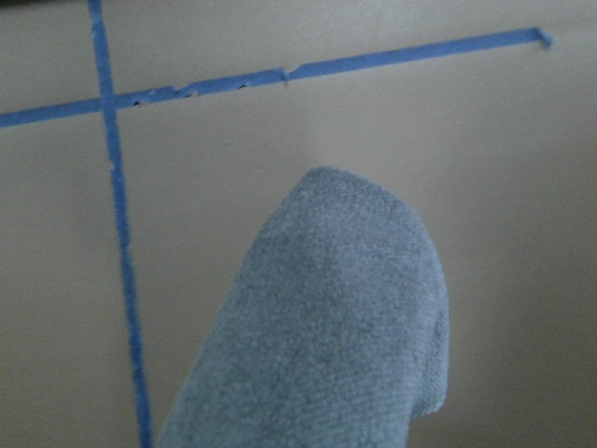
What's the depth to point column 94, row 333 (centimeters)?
~30.2 centimeters
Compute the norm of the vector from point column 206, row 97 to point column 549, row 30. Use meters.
~0.248 meters
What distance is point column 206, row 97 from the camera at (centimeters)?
~30.6 centimeters
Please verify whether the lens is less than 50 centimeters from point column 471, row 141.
yes
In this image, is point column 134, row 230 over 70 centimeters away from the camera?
no
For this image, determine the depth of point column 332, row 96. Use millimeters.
~304 millimeters
